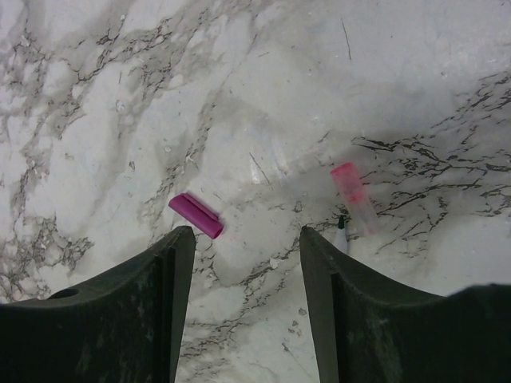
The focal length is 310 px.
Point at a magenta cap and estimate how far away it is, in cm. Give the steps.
Pixel: (196, 215)
Endpoints: (175, 196), (221, 231)
Apparent span = sqrt((221 - 175)^2 + (231 - 196)^2) = 58 px
Physical span: about 4.2 cm
Distance from the camera = focal length * physical span / apparent span = 310 * 4.2 / 58 = 22.4 cm
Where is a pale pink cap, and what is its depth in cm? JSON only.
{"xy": [352, 193], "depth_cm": 17.0}
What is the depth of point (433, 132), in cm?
14.7
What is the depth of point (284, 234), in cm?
19.8
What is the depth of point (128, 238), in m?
0.270
